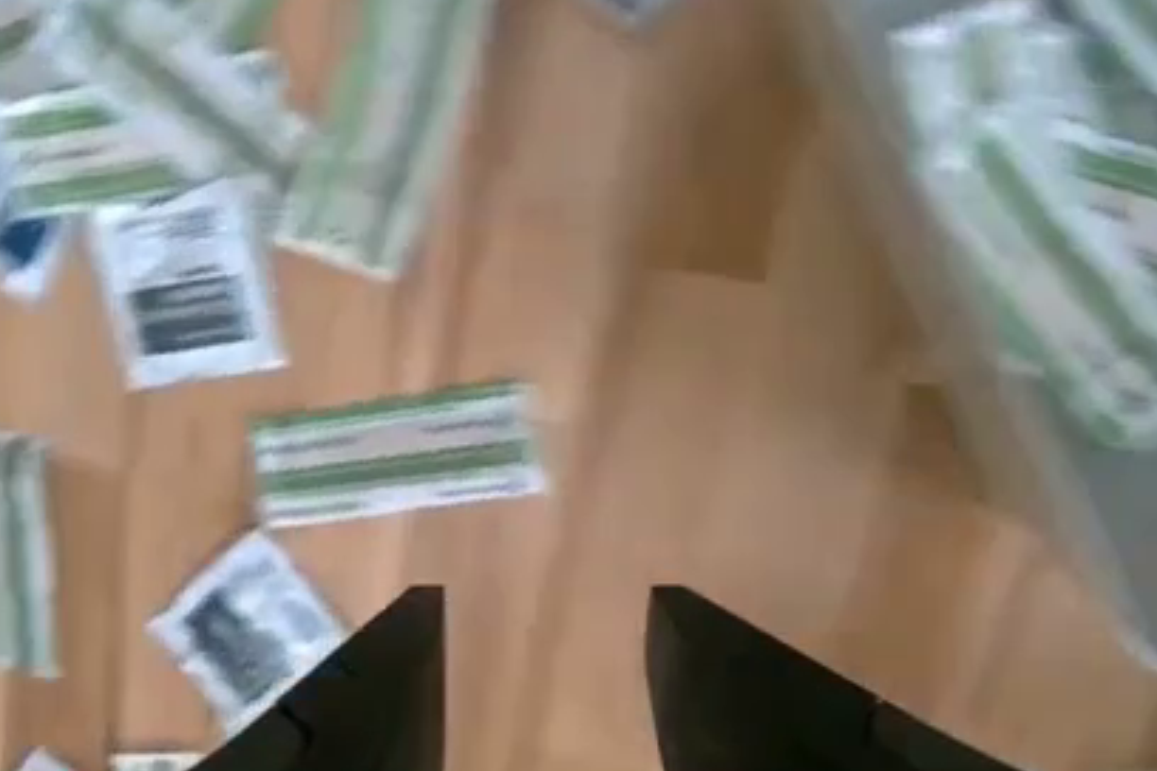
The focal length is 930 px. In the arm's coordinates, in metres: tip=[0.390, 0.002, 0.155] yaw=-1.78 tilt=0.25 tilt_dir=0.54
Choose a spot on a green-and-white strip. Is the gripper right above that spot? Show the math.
Green-and-white strip: pixel (395, 454)
Going straight down, the gripper lands at: (602, 431)
Gap right in the image ≈ -0.062 m
Gap up in the image ≈ -0.008 m
Image right, in the arm's axes = (cos(yaw), sin(yaw)) = (cos(-1.78), sin(-1.78)) = (-0.208, -0.978)
Image up, in the arm's axes = (-sin(yaw), cos(yaw)) = (0.978, -0.208)
Move = gap right × image right + gap up × image up = -0.062 × (-0.208, -0.978) + (-0.008) × (0.978, -0.208) = (0.005, 0.062) m
Target = tip + move = (0.390, 0.002) + (0.005, 0.062) = (0.395, 0.064) m
Length of the move = √(0.005² + 0.062²) = 0.062 m
Lined up (within 0.02 m)? 0.062 ≥ 0.02, so no
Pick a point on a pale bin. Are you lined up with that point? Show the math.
Pale bin: pixel (1135, 265)
Going straight down, the gripper lands at: (602, 431)
Gap right in the image ≈ 0.127 m
Gap up in the image ≈ 0.046 m
Image right, in the arm's axes = (cos(yaw), sin(yaw)) = (cos(-1.78), sin(-1.78)) = (-0.208, -0.978)
Image up, in the arm's axes = (-sin(yaw), cos(yaw)) = (0.978, -0.208)
Move = gap right × image right + gap up × image up = 0.127 × (-0.208, -0.978) + 0.046 × (0.978, -0.208) = (0.019, -0.134) m
Target = tip + move = (0.390, 0.002) + (0.019, -0.134) = (0.409, -0.132) m
Length of the move = √(0.019² + (-0.134)²) = 0.135 m
Lined up (within 0.02 m)? 0.135 ≥ 0.02, so no
